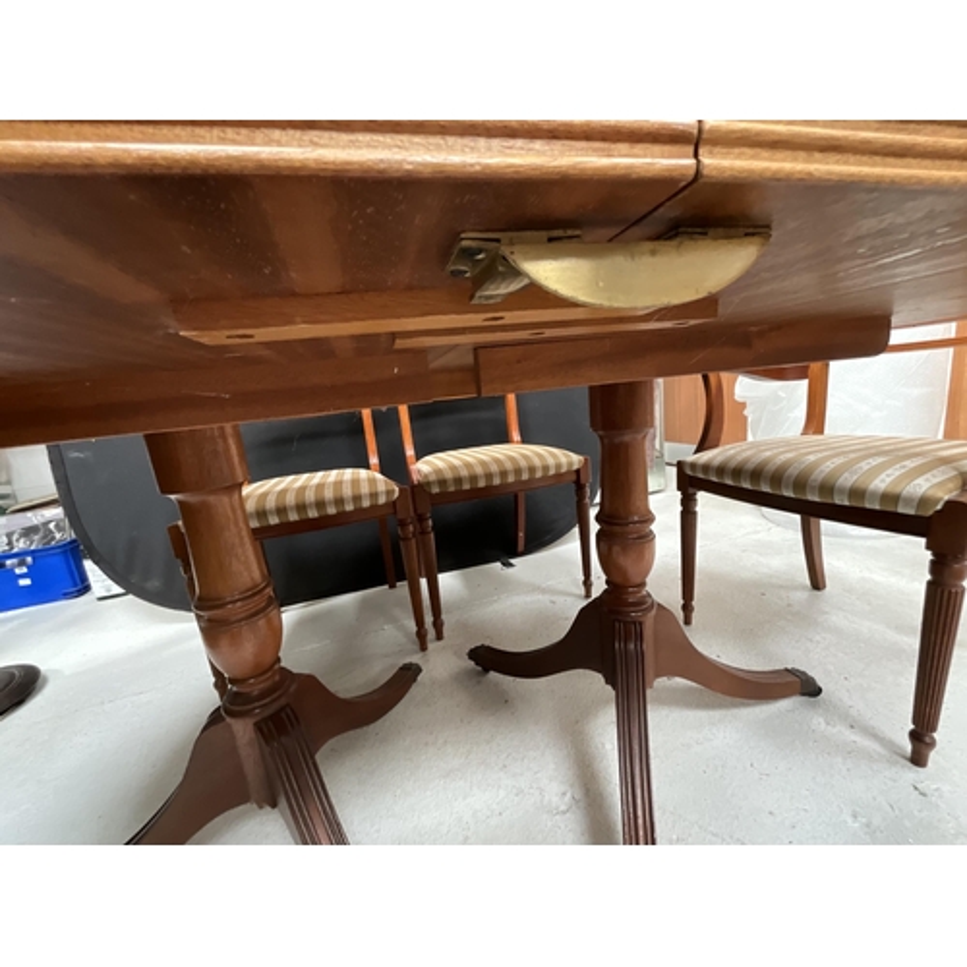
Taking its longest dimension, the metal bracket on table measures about 0.20 meters.
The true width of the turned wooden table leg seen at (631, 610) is 0.66 meters.
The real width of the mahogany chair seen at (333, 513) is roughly 0.46 meters.
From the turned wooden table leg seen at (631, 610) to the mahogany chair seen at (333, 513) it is 0.57 meters.
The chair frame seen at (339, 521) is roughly 0.48 meters across.
